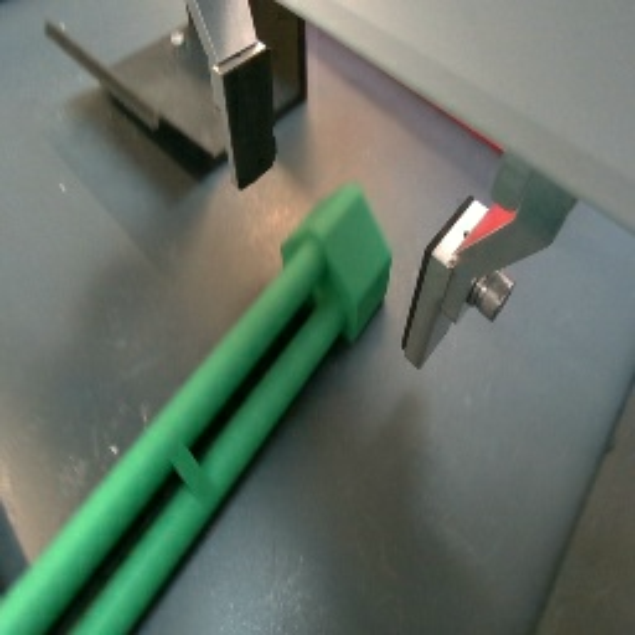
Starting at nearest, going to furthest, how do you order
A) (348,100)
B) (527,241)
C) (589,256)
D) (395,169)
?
(527,241) → (589,256) → (395,169) → (348,100)

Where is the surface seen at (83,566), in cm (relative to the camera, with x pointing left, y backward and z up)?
(6.0, -10.1, -4.9)

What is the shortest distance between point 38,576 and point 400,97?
10.11 inches

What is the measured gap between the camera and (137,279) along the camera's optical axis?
0.599ft

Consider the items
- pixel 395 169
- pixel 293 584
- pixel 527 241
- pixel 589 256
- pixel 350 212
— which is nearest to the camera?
pixel 527 241

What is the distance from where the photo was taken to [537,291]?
0.175 meters

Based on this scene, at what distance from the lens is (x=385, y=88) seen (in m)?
0.260

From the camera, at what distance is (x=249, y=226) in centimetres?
19.8

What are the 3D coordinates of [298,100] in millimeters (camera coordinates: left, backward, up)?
(7, -250, 105)

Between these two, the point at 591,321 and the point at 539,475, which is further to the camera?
the point at 591,321

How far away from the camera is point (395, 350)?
0.161 m

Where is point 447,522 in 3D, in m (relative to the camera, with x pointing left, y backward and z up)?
(-0.046, -0.129, -0.052)

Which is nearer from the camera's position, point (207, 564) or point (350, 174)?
point (207, 564)

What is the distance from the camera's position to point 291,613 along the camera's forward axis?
117 millimetres

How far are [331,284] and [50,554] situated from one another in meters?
0.107

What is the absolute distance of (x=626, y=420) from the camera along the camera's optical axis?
0.135m

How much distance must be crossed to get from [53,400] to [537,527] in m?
0.182

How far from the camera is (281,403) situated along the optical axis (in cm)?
13.9

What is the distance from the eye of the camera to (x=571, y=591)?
0.355ft

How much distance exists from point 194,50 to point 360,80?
119mm

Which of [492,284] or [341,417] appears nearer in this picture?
[492,284]

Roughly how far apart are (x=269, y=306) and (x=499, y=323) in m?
0.102

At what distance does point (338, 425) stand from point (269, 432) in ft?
0.086
